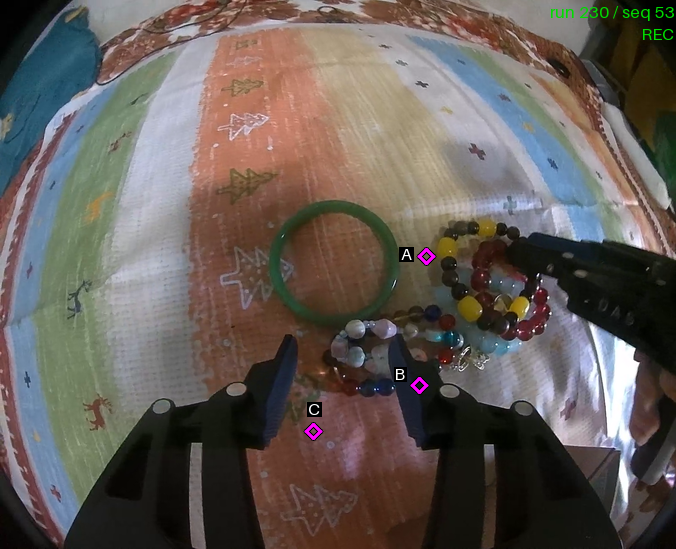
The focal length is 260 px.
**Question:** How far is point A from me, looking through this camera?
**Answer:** roughly 15 cm

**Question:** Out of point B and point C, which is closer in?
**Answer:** point B

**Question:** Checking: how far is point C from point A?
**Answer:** roughly 12 cm

